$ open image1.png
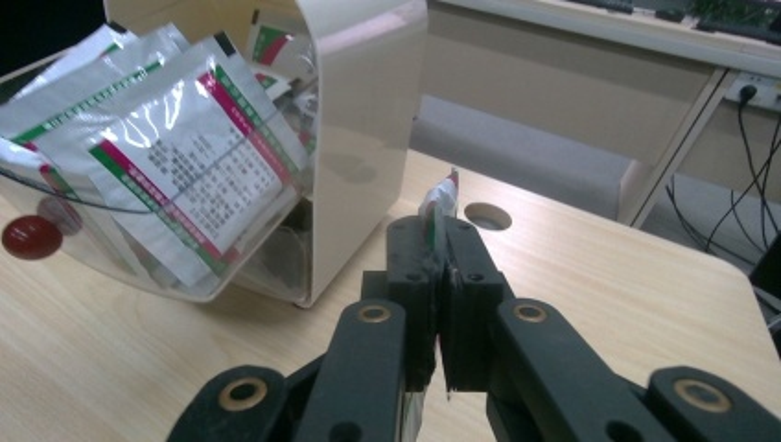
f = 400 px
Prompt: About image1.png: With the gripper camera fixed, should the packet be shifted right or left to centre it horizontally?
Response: Right

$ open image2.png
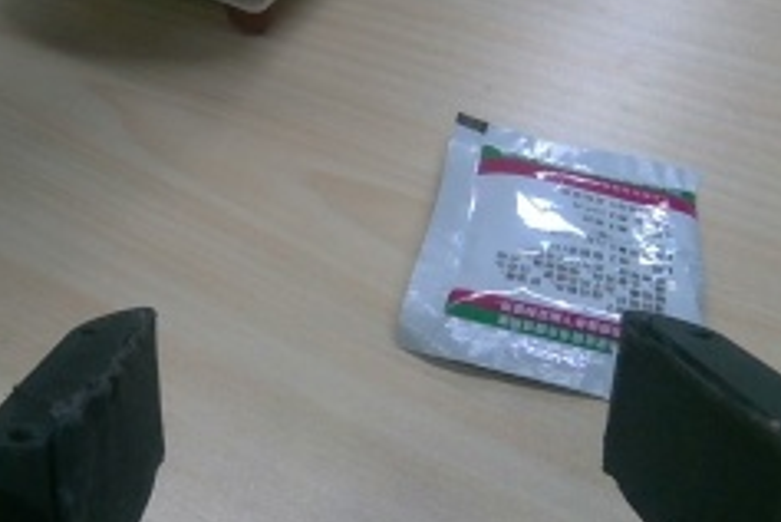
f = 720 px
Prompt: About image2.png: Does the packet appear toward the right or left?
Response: Right

